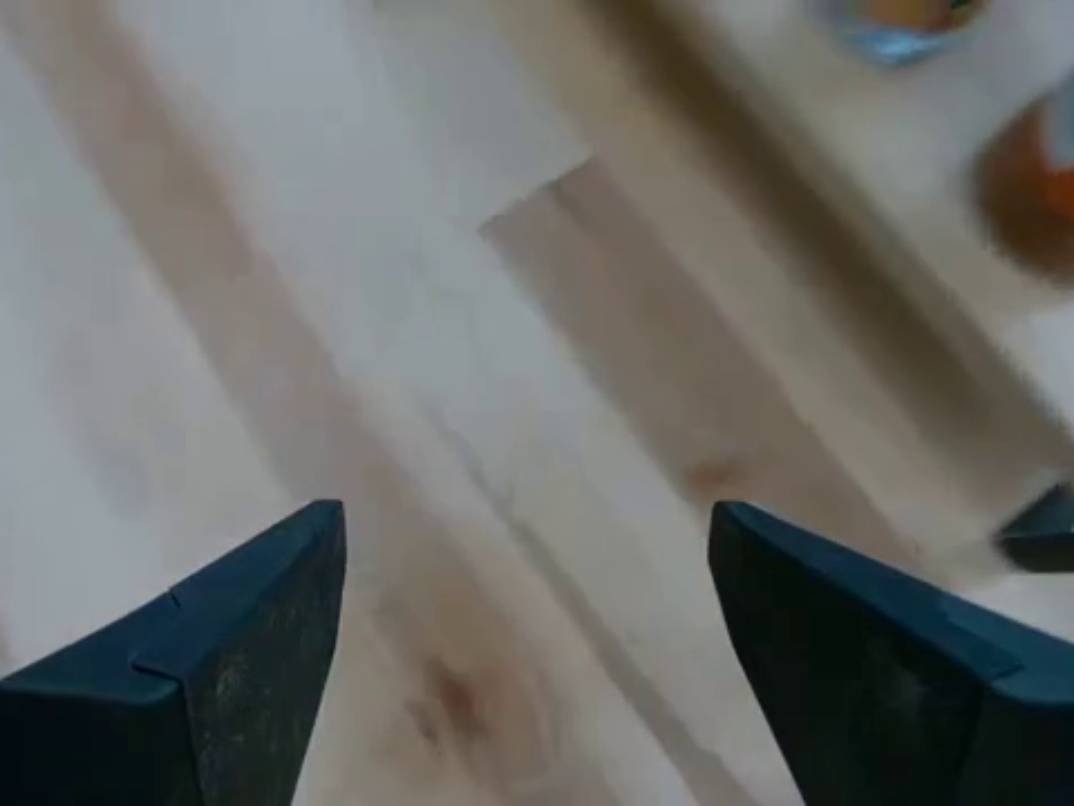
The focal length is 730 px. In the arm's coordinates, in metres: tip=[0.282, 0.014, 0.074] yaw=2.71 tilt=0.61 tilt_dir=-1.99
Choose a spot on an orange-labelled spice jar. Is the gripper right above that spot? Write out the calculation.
Orange-labelled spice jar: at (1072, 164)
Where the gripper would land: (506, 555)
Error right in the image: about 0.112 m
Error up in the image: about 0.073 m
Image right, in the arm's axes = (cos(yaw), sin(yaw)) = (cos(2.71), sin(2.71)) = (-0.908, 0.418)
Image up, in the arm's axes = (-sin(yaw), cos(yaw)) = (-0.418, -0.908)
Move = error right * image right + error up * image up = 0.112 * (-0.908, 0.418) + 0.073 * (-0.418, -0.908) = (-0.132, -0.019) m
Target = tip + move = (0.282, 0.014) + (-0.132, -0.019) = (0.150, -0.005) m
Distance to move = sqrt((-0.132)^2 + (-0.019)^2) = 0.133 m
Lined up (within 0.02 m)? 0.133 >= 0.02, so no
